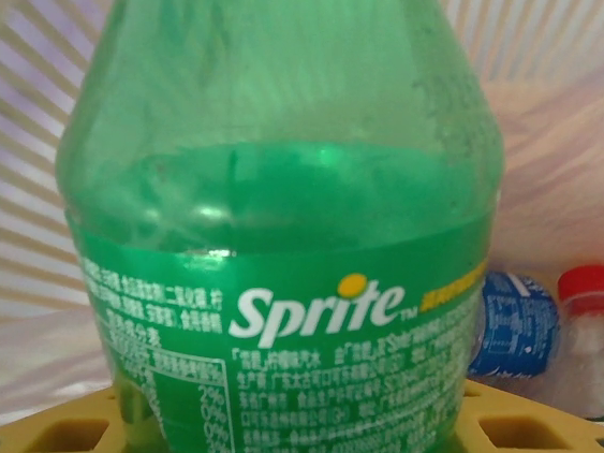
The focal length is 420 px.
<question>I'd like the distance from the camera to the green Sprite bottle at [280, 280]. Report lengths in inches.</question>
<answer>2 in or so.</answer>
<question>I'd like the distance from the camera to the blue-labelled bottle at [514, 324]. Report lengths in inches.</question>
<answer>9 in or so.</answer>
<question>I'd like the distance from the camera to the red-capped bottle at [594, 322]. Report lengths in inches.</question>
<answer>9 in or so.</answer>
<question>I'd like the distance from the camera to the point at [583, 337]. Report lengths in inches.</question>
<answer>9 in or so.</answer>
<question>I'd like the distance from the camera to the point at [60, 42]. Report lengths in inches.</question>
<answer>8 in or so.</answer>
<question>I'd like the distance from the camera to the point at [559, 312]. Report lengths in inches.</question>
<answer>10 in or so.</answer>
